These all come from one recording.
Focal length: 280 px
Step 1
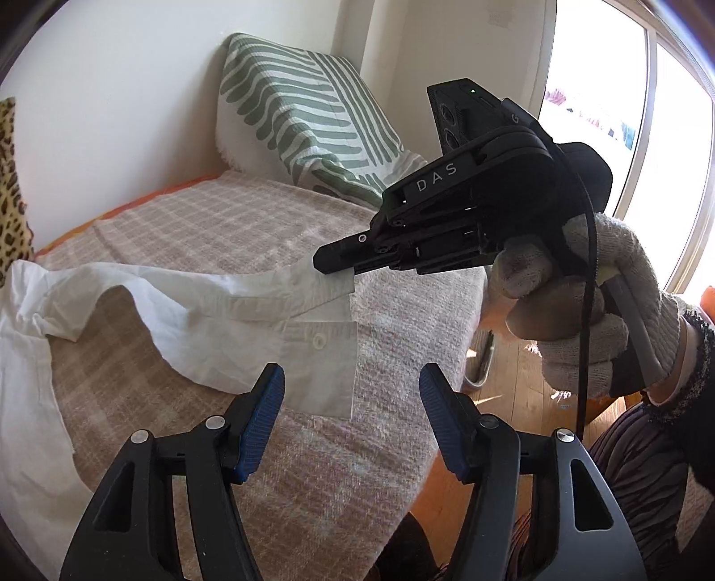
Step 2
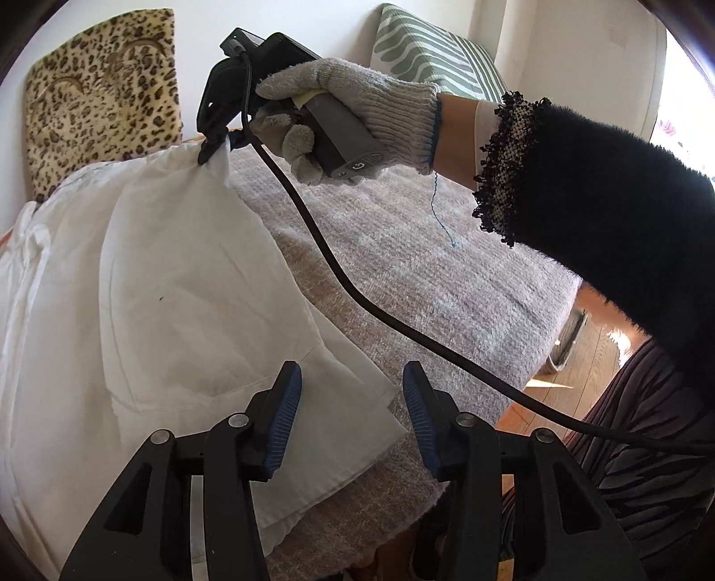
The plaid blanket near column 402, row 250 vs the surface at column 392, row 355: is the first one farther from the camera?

yes

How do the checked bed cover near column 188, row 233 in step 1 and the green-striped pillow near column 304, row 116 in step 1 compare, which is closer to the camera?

the checked bed cover

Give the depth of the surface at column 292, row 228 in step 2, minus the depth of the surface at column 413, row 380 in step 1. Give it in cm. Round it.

4cm

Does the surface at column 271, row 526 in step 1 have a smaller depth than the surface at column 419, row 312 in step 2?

yes

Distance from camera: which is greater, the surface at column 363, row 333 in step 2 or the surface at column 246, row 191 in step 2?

the surface at column 246, row 191 in step 2

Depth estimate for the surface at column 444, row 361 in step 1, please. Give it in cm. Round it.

24cm

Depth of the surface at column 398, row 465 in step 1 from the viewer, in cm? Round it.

17cm

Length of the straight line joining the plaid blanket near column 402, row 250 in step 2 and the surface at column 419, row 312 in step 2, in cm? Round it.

7cm

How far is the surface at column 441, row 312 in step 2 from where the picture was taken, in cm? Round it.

23cm

